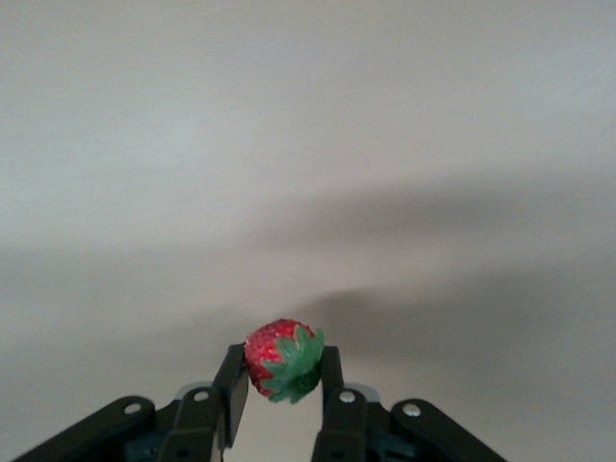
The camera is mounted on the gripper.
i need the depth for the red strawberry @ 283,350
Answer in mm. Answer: ~141 millimetres.
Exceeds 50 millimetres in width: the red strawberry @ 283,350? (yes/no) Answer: No.
